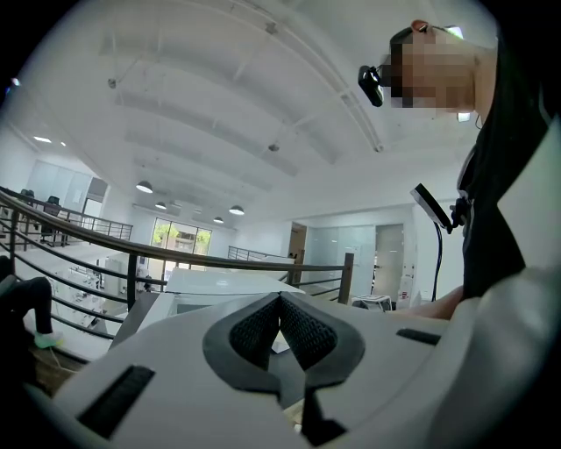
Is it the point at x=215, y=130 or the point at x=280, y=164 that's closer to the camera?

The point at x=215, y=130.

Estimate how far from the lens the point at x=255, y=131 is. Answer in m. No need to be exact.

2.8 metres.

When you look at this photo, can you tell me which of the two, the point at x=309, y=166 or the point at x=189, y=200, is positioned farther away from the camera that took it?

The point at x=189, y=200.

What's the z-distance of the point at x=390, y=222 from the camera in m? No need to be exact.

3.6 metres.

